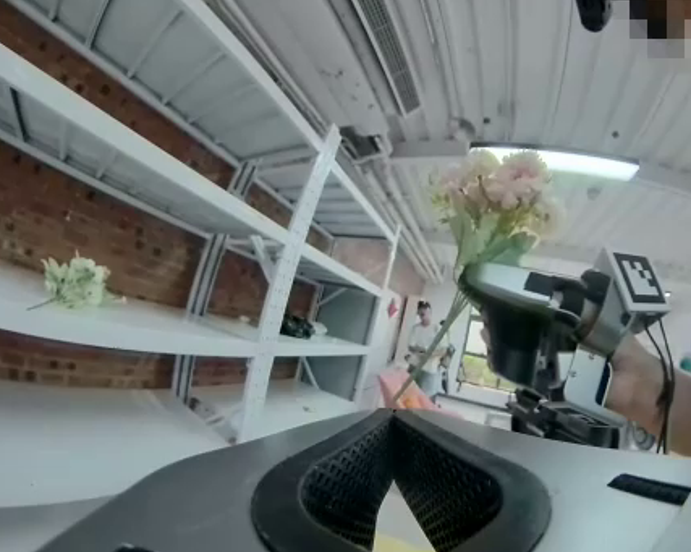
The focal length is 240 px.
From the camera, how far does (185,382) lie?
1151 millimetres

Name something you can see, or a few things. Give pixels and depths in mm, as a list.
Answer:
- bouquet [497, 201]: 215 mm

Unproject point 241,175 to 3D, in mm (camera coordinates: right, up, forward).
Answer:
(-602, 574, 1346)

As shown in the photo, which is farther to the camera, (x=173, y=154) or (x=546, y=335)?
(x=173, y=154)

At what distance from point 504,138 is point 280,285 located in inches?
81.31

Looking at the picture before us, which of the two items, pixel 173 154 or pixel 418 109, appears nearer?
pixel 173 154

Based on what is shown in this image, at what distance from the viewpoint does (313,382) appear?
1876mm

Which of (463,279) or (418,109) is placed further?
(418,109)

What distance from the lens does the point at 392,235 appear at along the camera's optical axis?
5.853 feet

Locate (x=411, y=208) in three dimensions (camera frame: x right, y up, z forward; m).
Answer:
(0.918, 0.974, 3.318)

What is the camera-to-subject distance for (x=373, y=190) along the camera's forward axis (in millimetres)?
2361

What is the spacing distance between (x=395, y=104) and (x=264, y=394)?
183.7cm

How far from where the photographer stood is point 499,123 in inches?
60.07

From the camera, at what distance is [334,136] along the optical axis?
105.1cm

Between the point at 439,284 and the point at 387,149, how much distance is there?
13.837ft

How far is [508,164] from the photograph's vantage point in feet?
0.690

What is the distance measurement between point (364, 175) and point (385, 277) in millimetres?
1022

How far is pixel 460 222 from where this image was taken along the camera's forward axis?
23.4cm
